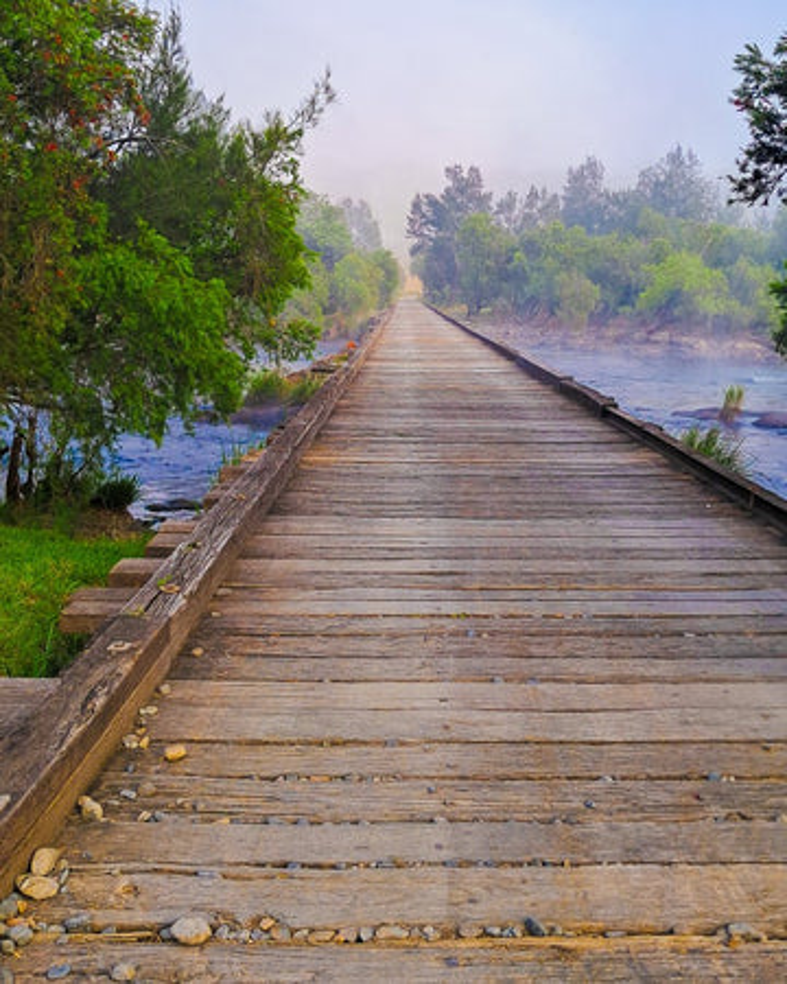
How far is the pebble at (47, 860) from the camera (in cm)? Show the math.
Endpoints: (30, 861), (58, 861)
Actual size ≈ 6.3 cm
Size in pixels = 58 - 30 = 28 px
Focal length ≈ 810 px
Distance = focal length · actual size / size in pixels = 810 · 6.3 / 28 = 182.2 cm
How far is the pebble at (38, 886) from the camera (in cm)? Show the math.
Endpoints: (16, 886), (59, 888)
Actual size ≈ 9.3 cm
Size in pixels = √((59 - 16)² + (888 - 886)²) = 43 px
Distance = focal length · actual size / size in pixels = 810 · 9.3 / 43 = 175.2 cm
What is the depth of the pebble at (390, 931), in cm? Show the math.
Endpoints: (375, 932), (409, 932)
Actual size ≈ 7.2 cm
Size in pixels = 409 - 375 = 34 px
Distance = focal length · actual size / size in pixels = 810 · 7.2 / 34 = 171.5 cm
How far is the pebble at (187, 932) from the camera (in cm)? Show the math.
Endpoints: (168, 931), (212, 931)
Actual size ≈ 8.9 cm
Size in pixels = 212 - 168 = 44 px
Distance = focal length · actual size / size in pixels = 810 · 8.9 / 44 = 163.8 cm
